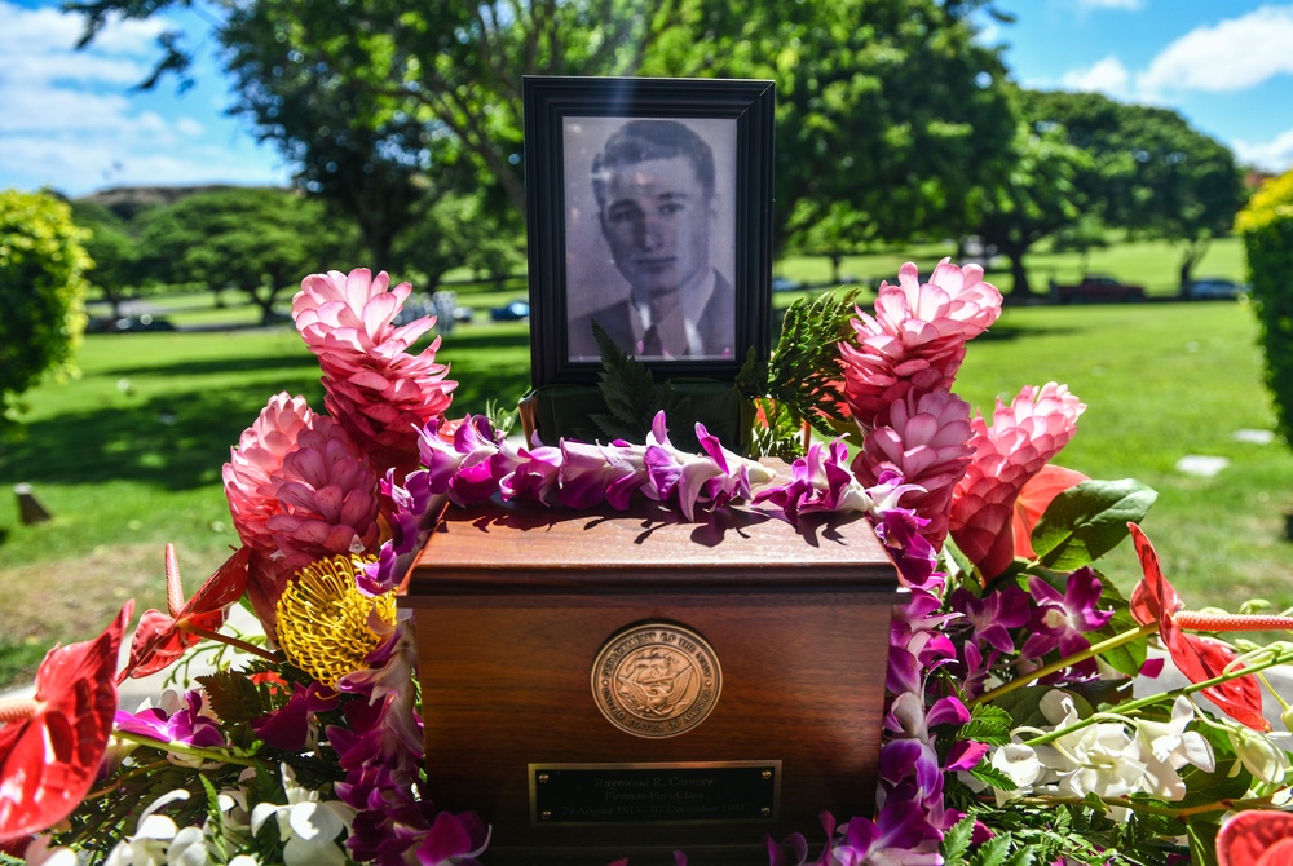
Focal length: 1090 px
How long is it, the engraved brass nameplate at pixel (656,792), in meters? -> approximately 0.127m
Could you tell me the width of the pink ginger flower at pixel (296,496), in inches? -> approximately 3.3in
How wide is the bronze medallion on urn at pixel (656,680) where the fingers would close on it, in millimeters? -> approximately 63mm
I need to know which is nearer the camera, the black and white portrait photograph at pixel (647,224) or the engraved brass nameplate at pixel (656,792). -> the engraved brass nameplate
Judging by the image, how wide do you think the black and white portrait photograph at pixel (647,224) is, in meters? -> approximately 0.158m
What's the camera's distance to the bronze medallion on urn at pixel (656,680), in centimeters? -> approximately 53.1cm
